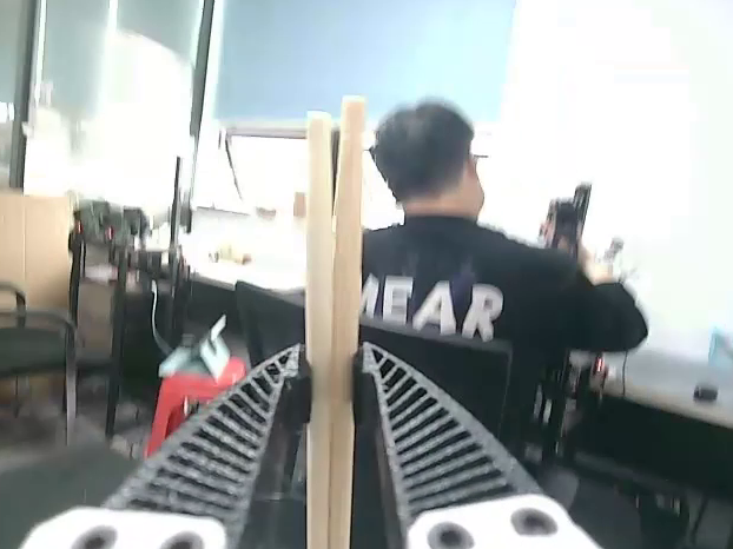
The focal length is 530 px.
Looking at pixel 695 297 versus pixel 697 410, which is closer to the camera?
pixel 697 410

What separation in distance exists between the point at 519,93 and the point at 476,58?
0.745 ft

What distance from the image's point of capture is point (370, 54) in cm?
221.0

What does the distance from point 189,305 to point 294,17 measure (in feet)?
4.602

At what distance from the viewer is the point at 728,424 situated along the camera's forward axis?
110.5cm

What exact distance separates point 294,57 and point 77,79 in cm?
101.0

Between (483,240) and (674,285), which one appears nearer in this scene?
(483,240)

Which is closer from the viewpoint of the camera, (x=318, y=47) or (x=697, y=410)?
(x=697, y=410)

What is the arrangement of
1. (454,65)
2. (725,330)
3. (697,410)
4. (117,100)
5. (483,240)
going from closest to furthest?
(483,240) < (697,410) < (725,330) < (454,65) < (117,100)

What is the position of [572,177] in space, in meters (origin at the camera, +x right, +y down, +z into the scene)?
(0.698, -0.331, 1.824)

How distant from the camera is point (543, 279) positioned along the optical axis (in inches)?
31.50

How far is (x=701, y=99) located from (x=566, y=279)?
1.230 metres

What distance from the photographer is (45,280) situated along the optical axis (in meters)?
1.877

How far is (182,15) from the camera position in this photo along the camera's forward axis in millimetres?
2704

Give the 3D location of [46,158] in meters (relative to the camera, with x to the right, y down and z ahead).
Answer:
(-1.434, -0.521, 2.390)

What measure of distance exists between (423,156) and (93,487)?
2.060 feet

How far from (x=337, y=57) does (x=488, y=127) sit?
2.508ft

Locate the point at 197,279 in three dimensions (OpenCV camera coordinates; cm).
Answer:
(-58.8, 1.8, 185.8)

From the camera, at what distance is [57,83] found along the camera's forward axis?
239.4 centimetres

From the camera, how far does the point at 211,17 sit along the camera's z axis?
2.623m

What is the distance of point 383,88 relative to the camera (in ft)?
7.168

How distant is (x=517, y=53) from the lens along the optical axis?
6.247 feet

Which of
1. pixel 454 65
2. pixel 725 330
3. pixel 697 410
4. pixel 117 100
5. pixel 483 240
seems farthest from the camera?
pixel 117 100
